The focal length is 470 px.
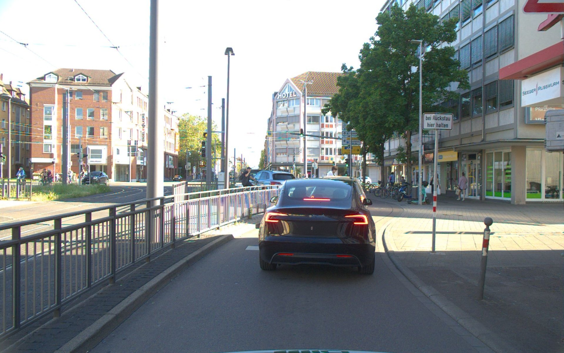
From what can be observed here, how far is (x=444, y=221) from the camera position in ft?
51.8

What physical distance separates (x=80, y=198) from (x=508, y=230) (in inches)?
846

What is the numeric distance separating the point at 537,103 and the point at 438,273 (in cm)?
406

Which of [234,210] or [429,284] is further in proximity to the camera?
[234,210]

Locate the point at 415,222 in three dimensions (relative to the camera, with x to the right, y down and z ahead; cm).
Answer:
(416, 150, 1537)

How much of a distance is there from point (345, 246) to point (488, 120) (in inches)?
995

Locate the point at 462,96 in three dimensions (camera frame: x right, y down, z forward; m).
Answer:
(12.15, -5.02, 32.68)

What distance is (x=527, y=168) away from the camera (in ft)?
96.5

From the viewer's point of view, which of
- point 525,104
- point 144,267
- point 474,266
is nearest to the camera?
point 144,267

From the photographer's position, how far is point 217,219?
11.4m

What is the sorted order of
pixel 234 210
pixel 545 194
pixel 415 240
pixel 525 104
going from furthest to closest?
pixel 545 194 > pixel 234 210 > pixel 415 240 > pixel 525 104

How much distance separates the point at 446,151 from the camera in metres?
31.3

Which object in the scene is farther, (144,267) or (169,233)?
(169,233)

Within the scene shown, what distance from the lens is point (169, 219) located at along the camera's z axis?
8469 millimetres

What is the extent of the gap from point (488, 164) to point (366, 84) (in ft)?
32.8

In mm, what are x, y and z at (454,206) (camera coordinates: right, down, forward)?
(8354, 1576, 23561)

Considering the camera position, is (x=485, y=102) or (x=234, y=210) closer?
(x=234, y=210)

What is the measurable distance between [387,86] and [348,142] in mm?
17980

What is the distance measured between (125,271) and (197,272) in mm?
1301

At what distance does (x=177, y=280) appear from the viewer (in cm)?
684

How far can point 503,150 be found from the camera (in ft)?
88.9

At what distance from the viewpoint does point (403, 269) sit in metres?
7.86

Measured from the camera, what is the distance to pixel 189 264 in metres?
7.63
